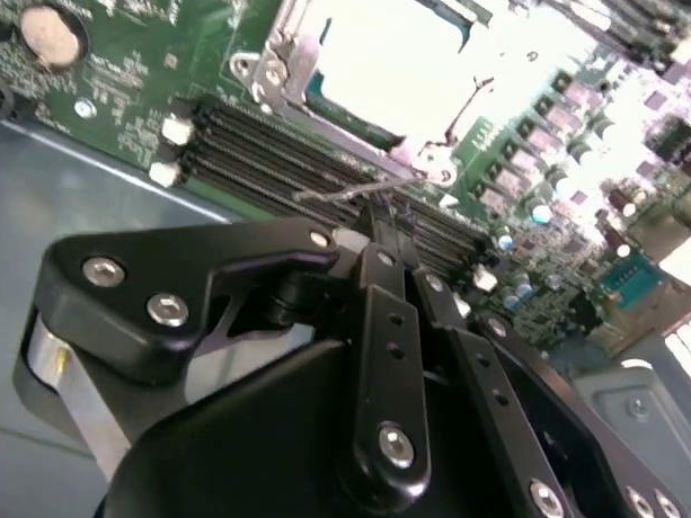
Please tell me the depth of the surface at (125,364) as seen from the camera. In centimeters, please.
approx. 6.8 centimeters
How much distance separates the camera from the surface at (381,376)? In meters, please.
approx. 0.074 meters
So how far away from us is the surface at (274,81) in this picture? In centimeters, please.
approx. 16.8 centimeters
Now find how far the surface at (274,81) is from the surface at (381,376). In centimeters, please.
approx. 13.2 centimeters
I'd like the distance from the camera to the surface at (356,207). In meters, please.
approx. 0.203 meters
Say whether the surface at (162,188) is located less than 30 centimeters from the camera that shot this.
yes
